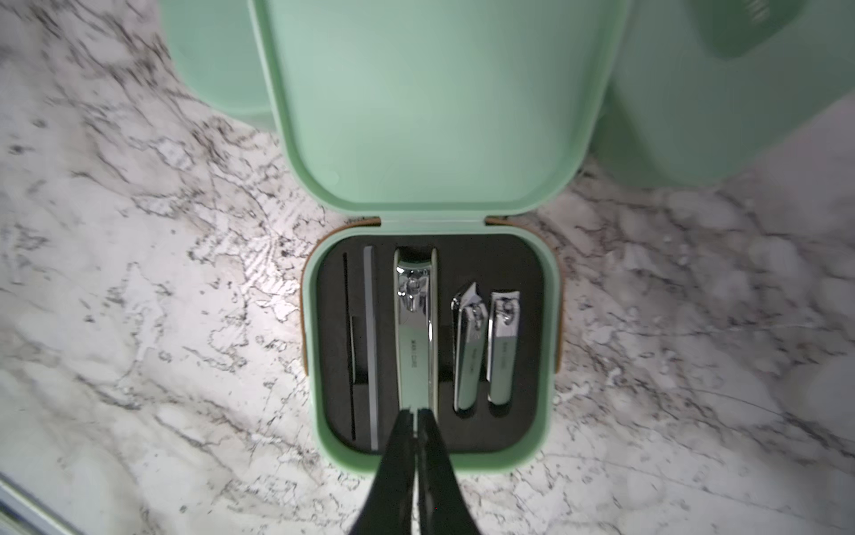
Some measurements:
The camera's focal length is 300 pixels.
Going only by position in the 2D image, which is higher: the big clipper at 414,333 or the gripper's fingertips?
The big clipper at 414,333
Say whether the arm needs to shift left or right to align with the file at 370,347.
Left
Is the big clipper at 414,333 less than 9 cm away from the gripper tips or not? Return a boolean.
True
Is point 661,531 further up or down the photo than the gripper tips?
Down
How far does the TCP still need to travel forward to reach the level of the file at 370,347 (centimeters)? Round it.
4 cm
